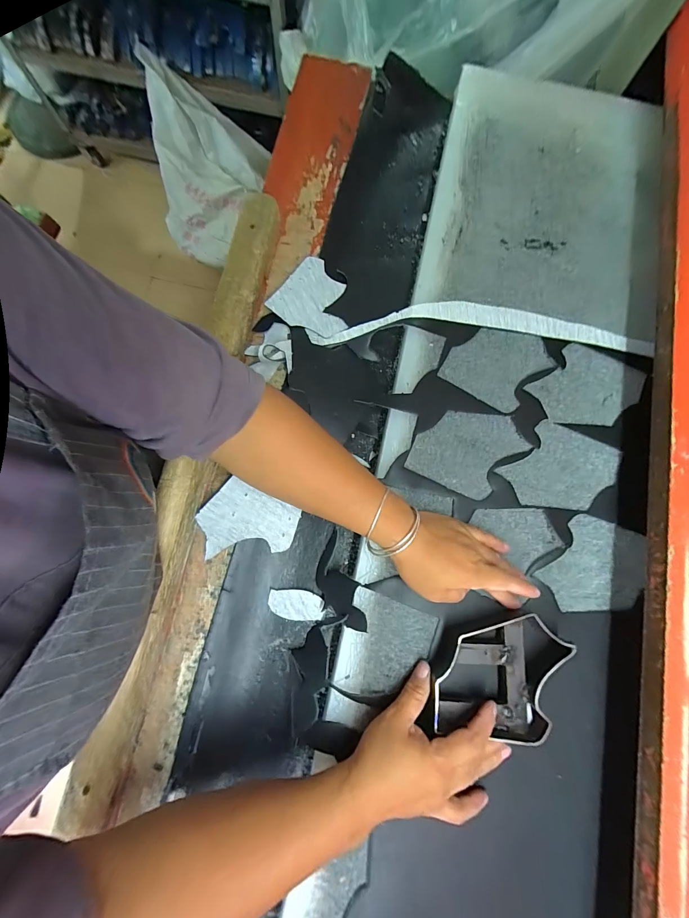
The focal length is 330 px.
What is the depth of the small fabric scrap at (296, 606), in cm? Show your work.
Opposite edges: (267, 603), (323, 608)
True size ≈ 6.6 cm
Apparent size = √((323 − 267)² + (608 − 603)²) = 56 px
Depth = focal length × true size / apparent size = 330 × 6.6 / 56 = 38.9 cm
